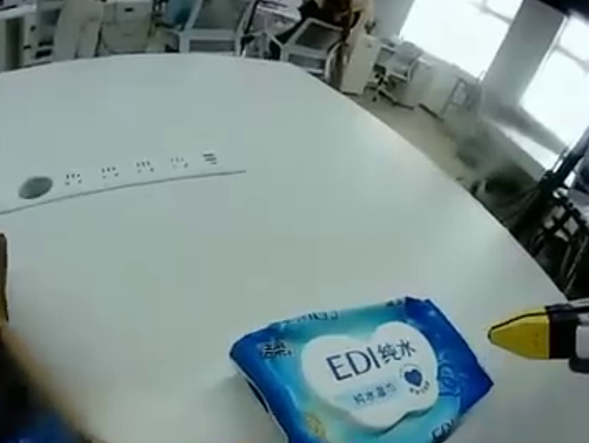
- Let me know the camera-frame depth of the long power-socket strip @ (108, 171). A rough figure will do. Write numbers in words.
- Thirty-five centimetres
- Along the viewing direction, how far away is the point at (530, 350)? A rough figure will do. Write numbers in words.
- Eighteen centimetres
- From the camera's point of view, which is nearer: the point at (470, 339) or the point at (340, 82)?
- The point at (470, 339)
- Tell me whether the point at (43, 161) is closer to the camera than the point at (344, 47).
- Yes
